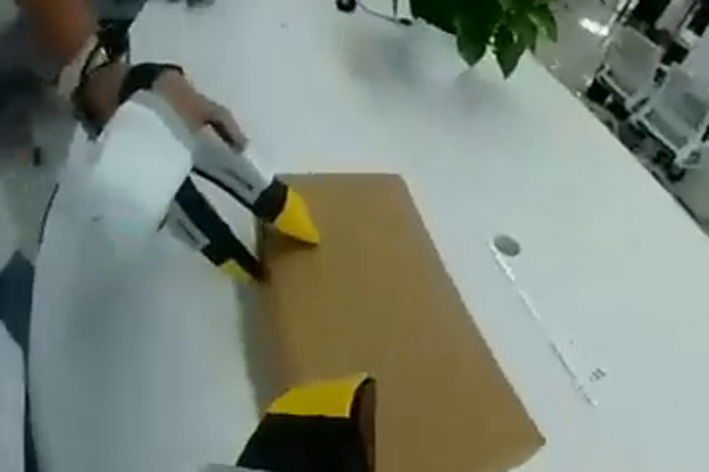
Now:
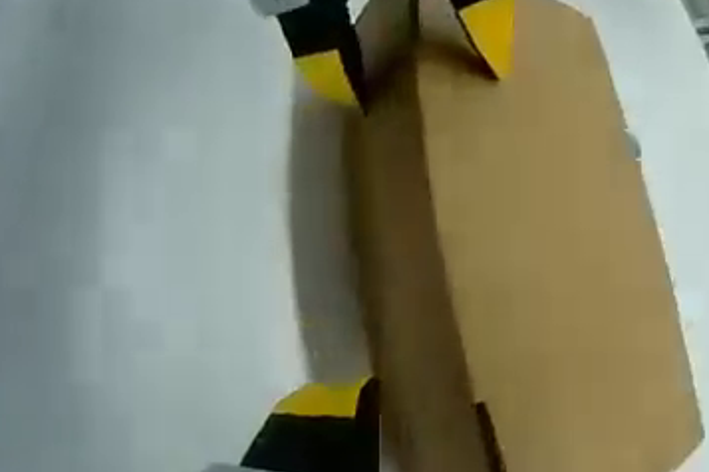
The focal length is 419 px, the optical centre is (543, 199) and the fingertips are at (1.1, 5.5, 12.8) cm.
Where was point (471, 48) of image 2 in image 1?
[290, 237]
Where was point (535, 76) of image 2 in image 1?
[353, 236]
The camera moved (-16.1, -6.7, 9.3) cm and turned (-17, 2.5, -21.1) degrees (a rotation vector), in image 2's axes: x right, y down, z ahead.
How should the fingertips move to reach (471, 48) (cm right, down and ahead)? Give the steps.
Match in image 1: (290, 237)
Lens distortion: too large to triangulate
Estimated depth ≈ 17.6 cm
Right of the camera ≈ -3.2 cm
Down from the camera ≈ -6.7 cm
From the fingertips = (right, down, depth) - fingertips = (-3.2, -6.7, 17.6) - (1.1, 5.5, 12.8) = (-4.3, -12.2, 4.8) cm
Would closing now pinch that exact spot? no
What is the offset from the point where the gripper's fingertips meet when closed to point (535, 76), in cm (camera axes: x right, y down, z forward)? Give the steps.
Match in image 1: (353, 236)
Lens distortion: too large to triangulate
Estimated depth ≈ 20.2 cm
Right of the camera ≈ -0.4 cm
Down from the camera ≈ -6.1 cm
From the fingertips = (right, down, depth) - fingertips = (-0.4, -6.1, 20.2) - (1.1, 5.5, 12.8) = (-1.5, -11.6, 7.4) cm
Would closing now pinch that exact spot? no
